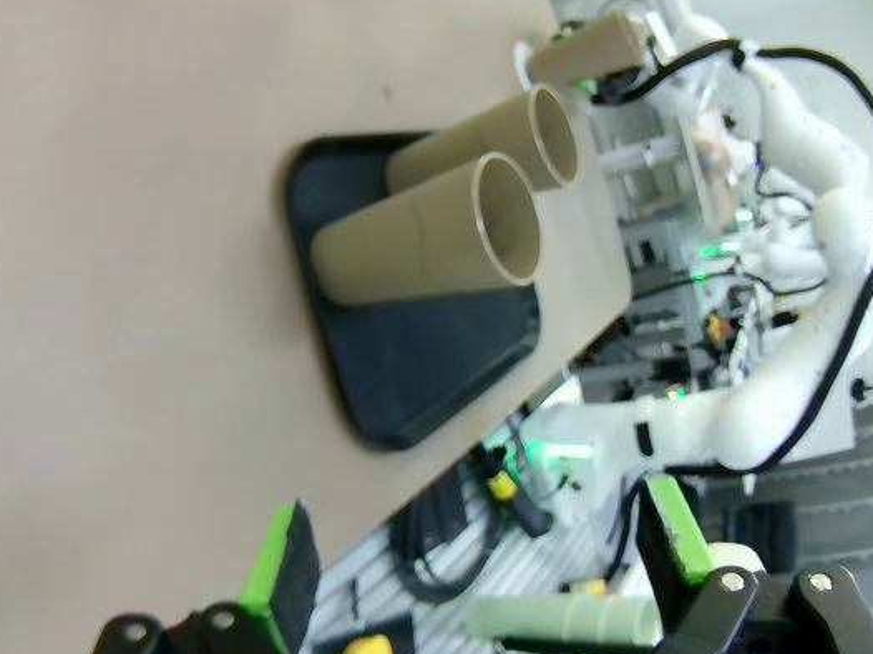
Prompt: What distance separates the black tray from the camera?
Response: The range from the camera to the black tray is 52.1 centimeters.

Prompt: What is the real-world size of the cup at pixel (462, 233) at its longest?
Response: The longest measurement of the cup at pixel (462, 233) is around 16.6 centimeters.

Prompt: Planning a pinch grasp: is the cup at pixel (462, 233) narrower than the 10 centimeters finger gap? Return a boolean.
Response: True

Prompt: At what distance from the camera does the cup at pixel (462, 233) appear?
Response: The depth of the cup at pixel (462, 233) is 35.3 centimeters.

